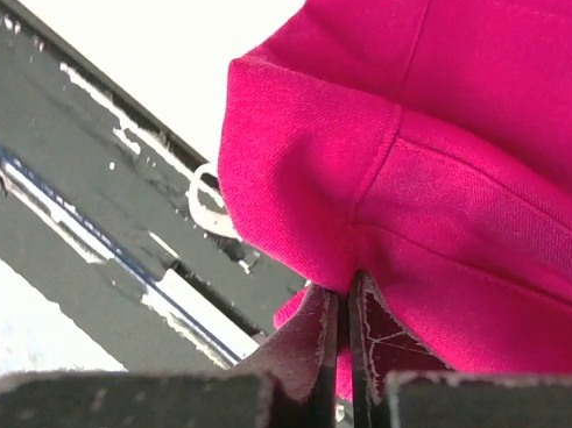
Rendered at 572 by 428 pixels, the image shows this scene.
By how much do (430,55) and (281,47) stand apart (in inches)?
1.94

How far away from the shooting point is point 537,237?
15.0 centimetres

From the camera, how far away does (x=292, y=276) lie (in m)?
0.220

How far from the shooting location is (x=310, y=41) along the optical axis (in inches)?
6.60

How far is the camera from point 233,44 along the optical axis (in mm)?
201

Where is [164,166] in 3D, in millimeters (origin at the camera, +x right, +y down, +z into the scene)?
(-52, -21, 231)

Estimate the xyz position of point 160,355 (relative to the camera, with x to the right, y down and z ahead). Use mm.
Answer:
(-61, 71, 259)

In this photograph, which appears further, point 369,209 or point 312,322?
point 369,209

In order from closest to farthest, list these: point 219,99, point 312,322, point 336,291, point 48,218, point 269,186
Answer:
point 312,322 → point 336,291 → point 269,186 → point 219,99 → point 48,218

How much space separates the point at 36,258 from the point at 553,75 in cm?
25.4

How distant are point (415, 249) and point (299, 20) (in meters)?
0.086

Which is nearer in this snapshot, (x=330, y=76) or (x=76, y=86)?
(x=330, y=76)

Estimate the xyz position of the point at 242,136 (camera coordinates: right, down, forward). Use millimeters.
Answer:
(-12, -23, 155)

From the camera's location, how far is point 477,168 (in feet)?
0.490

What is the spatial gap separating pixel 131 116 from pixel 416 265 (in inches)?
5.56

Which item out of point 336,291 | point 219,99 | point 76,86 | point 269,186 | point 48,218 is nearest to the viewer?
point 336,291

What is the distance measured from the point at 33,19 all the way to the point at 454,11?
18.3 cm

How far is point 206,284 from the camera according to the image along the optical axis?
23.9 centimetres

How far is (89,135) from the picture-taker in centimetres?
24.2

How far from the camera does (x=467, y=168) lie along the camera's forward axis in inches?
5.90

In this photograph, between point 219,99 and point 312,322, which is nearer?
point 312,322

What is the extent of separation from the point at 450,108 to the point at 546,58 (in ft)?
0.108

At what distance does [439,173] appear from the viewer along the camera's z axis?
0.153 metres
